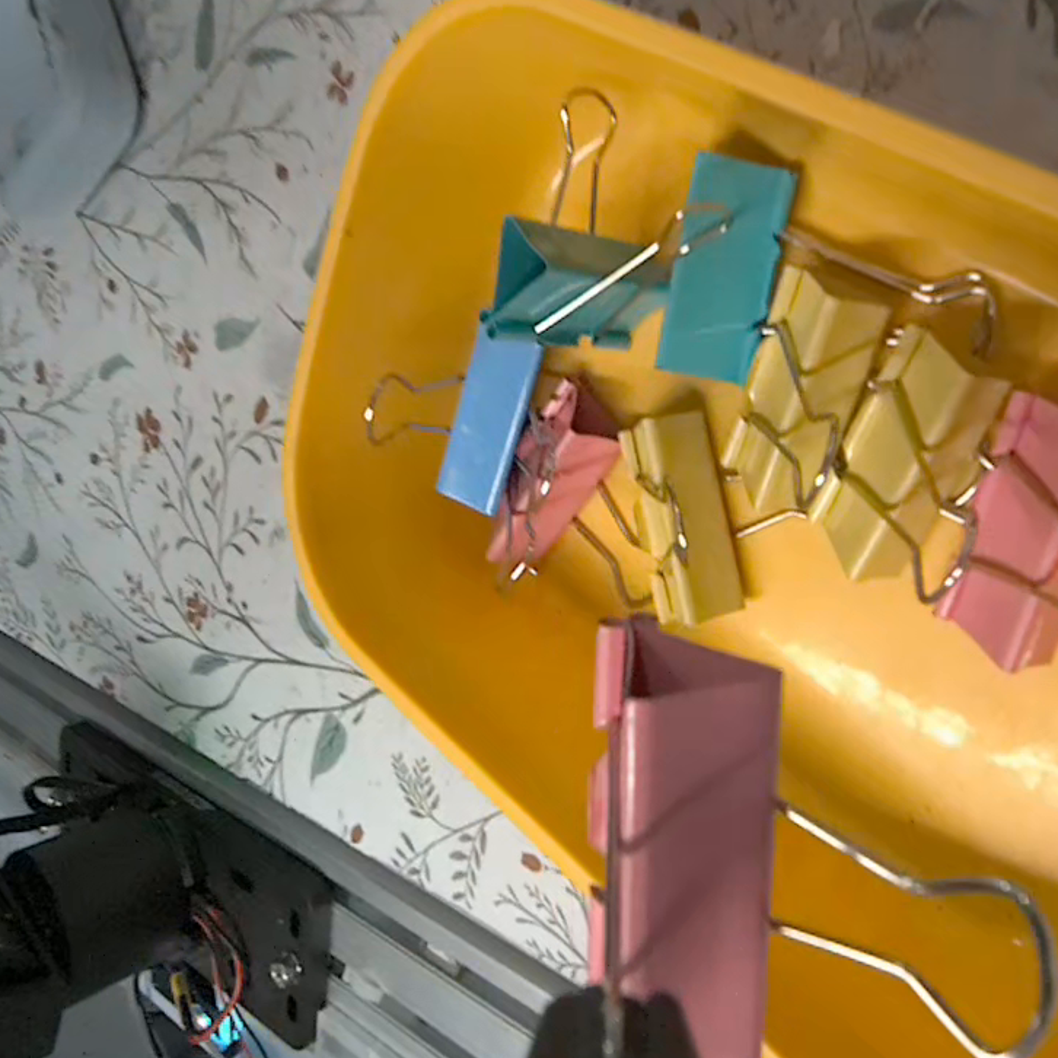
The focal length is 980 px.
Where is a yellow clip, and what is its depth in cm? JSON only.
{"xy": [923, 417], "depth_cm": 21.2}
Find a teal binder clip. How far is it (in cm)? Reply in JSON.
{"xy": [729, 260], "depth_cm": 23.9}
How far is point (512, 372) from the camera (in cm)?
27.2
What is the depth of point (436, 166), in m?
0.255
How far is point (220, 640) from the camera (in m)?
0.412
